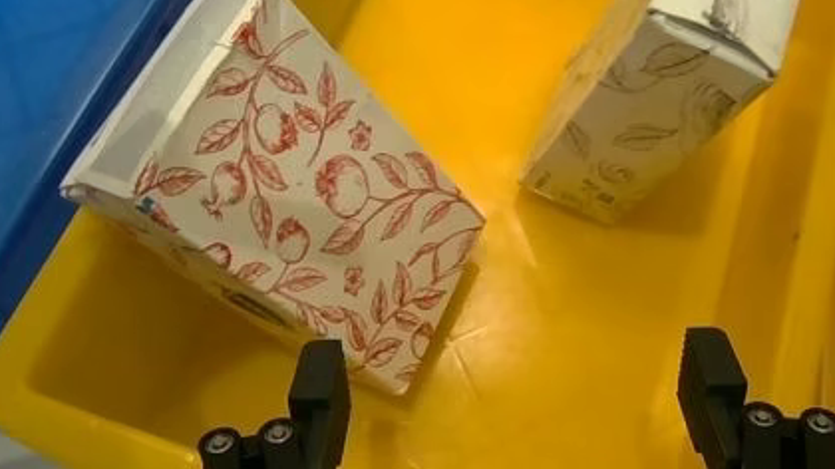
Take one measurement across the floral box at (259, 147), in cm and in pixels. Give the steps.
Real size ≈ 10.6 cm
Edges: (142, 72), (466, 280)
Size in pixels = sqrt((466 - 142)^2 + (280 - 72)^2) = 385 px
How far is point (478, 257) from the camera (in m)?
0.267
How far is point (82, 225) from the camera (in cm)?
18.7
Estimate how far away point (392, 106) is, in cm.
28.9
